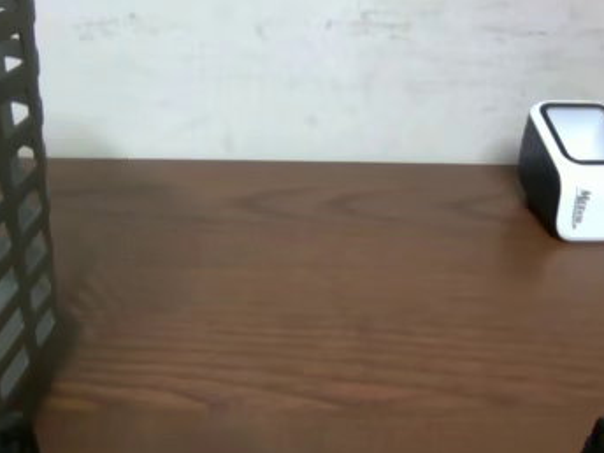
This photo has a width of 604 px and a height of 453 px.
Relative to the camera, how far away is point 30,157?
27.4 cm

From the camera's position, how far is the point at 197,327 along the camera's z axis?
0.379 metres

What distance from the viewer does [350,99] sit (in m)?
0.574

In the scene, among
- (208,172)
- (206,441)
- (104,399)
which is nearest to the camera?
(206,441)

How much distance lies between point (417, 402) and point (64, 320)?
238mm

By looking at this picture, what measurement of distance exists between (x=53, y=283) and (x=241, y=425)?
0.127 m

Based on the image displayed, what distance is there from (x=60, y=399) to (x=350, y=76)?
38.9 centimetres

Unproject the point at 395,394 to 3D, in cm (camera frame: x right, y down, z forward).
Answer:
(5.5, 9.8, 33.1)

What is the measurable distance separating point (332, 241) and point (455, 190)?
0.528ft

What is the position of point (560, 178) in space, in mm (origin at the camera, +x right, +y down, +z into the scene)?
(207, -38, 454)

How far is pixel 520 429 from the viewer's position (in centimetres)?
31.1

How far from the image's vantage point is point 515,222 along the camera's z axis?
0.513 metres

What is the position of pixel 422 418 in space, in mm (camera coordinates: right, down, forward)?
(67, 108, 315)

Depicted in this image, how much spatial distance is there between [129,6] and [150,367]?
1.108 ft

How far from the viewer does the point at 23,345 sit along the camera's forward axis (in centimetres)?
27.6

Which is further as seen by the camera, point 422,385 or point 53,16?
point 53,16

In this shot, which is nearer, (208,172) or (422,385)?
(422,385)

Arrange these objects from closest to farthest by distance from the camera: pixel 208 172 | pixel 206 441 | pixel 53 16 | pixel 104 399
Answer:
1. pixel 206 441
2. pixel 104 399
3. pixel 53 16
4. pixel 208 172

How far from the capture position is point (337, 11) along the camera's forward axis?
0.530m

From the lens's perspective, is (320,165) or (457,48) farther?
(320,165)

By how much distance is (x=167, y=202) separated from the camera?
1.737ft

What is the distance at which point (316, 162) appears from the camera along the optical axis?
2.003 ft

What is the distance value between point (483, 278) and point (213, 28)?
1.074ft
